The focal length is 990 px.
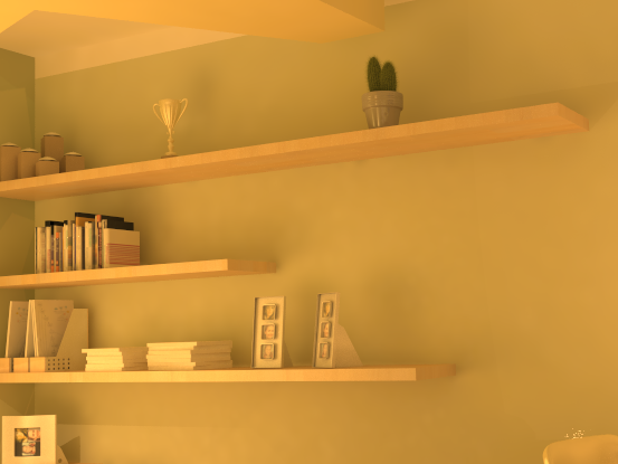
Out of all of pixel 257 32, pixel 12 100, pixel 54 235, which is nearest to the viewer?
pixel 257 32

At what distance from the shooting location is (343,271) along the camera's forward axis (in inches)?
146

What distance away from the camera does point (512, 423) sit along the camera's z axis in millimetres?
3290

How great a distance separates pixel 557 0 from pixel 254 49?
1.27m

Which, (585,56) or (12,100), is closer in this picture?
(585,56)

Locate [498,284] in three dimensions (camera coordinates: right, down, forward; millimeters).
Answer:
(651, 180, 3355)

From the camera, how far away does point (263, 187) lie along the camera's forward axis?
3.94 meters

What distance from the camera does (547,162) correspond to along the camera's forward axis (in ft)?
10.8

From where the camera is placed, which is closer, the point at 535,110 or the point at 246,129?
the point at 535,110

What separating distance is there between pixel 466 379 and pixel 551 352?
326mm

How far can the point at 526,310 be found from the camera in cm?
329

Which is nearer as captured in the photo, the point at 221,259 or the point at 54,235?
the point at 221,259

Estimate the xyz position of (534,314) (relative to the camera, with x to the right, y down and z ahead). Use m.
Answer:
(0.76, 0.28, 3.27)

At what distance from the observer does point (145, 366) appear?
13.2 feet

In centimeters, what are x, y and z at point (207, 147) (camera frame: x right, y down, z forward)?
(-41, -35, 411)

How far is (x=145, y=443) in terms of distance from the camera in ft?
13.7

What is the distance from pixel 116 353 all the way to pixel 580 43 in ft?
6.87

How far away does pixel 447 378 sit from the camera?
3436 millimetres

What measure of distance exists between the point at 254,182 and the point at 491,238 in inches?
41.3

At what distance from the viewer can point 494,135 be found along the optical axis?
129 inches

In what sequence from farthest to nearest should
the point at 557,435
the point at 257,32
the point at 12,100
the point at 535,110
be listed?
1. the point at 12,100
2. the point at 257,32
3. the point at 557,435
4. the point at 535,110

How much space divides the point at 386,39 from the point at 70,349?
1.85 metres

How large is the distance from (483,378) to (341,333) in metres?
0.53
